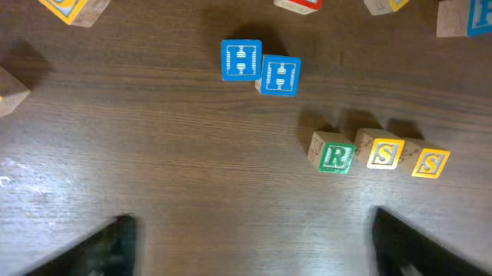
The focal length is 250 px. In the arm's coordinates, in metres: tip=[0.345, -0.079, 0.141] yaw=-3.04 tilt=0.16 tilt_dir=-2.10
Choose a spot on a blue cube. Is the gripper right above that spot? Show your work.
Blue cube: at (241, 50)
Going straight down, the gripper lands at: (230, 122)
Offset right in the picture ~ 0.009 m
Offset up in the picture ~ 0.065 m
Picture right, in the arm's axes = (cos(yaw), sin(yaw)) = (cos(-3.04), sin(-3.04)) = (-0.995, -0.101)
Picture up, in the arm's axes = (-sin(yaw), cos(yaw)) = (0.101, -0.995)
Move = offset right * picture right + offset up * picture up = 0.009 * (-0.995, -0.101) + 0.065 * (0.101, -0.995) = (-0.002, -0.066) m
Target = tip + move = (0.345, -0.079) + (-0.002, -0.066) = (0.343, -0.145) m
Distance to move = sqrt((-0.002)**2 + (-0.066)**2) = 0.066 m
Lined up (within 0.02 m)? 0.066 >= 0.02, so no
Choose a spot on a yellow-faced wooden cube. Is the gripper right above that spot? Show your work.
Yellow-faced wooden cube: at (424, 157)
Going straight down, the gripper lands at: (230, 122)
Offset right in the picture ~ 0.187 m
Offset up in the picture ~ -0.031 m
Picture right, in the arm's axes = (cos(yaw), sin(yaw)) = (cos(-3.04), sin(-3.04)) = (-0.995, -0.101)
Picture up, in the arm's axes = (-sin(yaw), cos(yaw)) = (0.101, -0.995)
Move = offset right * picture right + offset up * picture up = 0.187 * (-0.995, -0.101) + (-0.031) * (0.101, -0.995) = (-0.189, 0.012) m
Target = tip + move = (0.345, -0.079) + (-0.189, 0.012) = (0.156, -0.067) m
Distance to move = sqrt((-0.189)**2 + 0.012**2) = 0.189 m
Lined up (within 0.02 m)? 0.189 >= 0.02, so no
